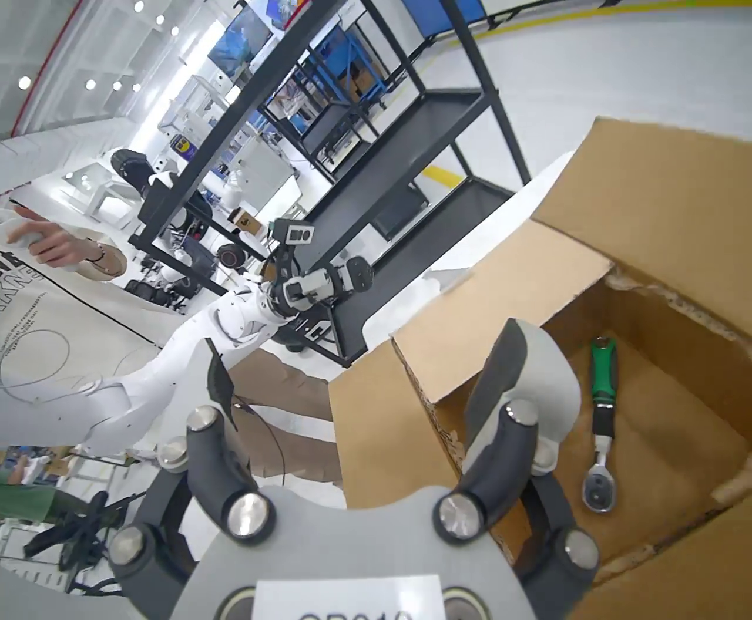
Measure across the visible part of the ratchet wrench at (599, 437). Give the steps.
Actual size ≈ 19.3 cm
Opposite edges: (599, 337), (599, 513)
Size in pixels = 513 − 337 = 176 px
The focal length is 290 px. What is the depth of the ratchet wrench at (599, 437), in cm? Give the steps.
Depth = focal length × actual size / size in pixels = 290 × 19.3 / 176 = 31.8 cm
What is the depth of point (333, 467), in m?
0.977
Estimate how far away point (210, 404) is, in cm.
8.4
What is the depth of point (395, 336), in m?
0.387
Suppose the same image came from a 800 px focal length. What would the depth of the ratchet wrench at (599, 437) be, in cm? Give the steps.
Depth = focal length × actual size / size in pixels = 800 × 19.3 / 176 = 87.7 cm
